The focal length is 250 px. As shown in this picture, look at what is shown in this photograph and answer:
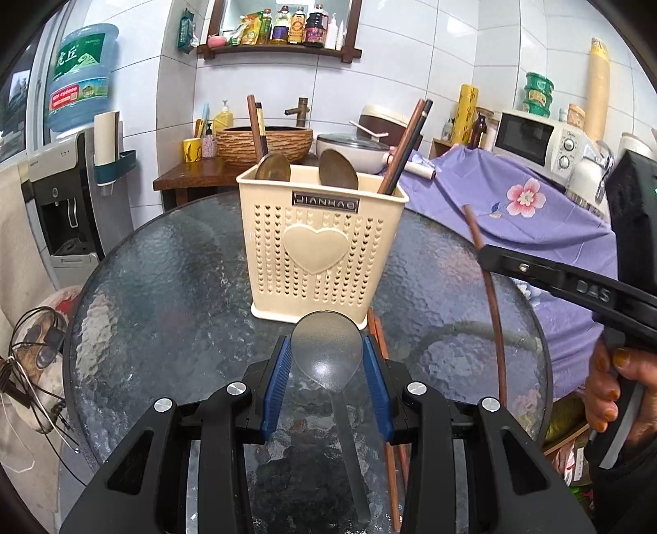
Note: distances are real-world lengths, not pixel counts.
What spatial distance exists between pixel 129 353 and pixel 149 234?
11.34 inches

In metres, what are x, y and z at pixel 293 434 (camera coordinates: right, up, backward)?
(-0.028, -0.129, -0.175)

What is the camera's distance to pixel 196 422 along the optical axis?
0.06 m

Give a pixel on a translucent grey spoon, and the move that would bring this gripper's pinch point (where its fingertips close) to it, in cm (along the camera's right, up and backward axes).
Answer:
(327, 355), offset (0.0, -0.4, 1.1)

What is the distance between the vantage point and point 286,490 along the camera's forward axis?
13.4 centimetres

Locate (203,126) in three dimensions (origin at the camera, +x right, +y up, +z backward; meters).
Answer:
(-0.580, 0.696, -0.913)

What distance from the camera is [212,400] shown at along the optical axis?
0.225 feet

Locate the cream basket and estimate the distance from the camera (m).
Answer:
(322, 242), 0.212 m

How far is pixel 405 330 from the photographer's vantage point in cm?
28.6

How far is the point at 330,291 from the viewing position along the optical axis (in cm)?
24.8

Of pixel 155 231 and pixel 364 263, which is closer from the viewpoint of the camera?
pixel 364 263

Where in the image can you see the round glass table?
(172,287)

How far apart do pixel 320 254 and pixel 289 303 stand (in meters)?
0.07

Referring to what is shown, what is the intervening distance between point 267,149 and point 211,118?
3.563 ft

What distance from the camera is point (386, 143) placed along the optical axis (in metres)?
0.94

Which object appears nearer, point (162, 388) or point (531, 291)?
point (162, 388)

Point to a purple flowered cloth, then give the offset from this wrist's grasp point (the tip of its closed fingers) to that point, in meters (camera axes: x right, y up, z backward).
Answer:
(529, 217), offset (0.659, 0.227, -0.481)

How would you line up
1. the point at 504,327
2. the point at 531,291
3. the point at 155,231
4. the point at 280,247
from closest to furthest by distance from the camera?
the point at 280,247 < the point at 504,327 < the point at 155,231 < the point at 531,291

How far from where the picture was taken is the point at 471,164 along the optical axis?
892mm

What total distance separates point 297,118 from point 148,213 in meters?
0.76

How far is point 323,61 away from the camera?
0.88 m
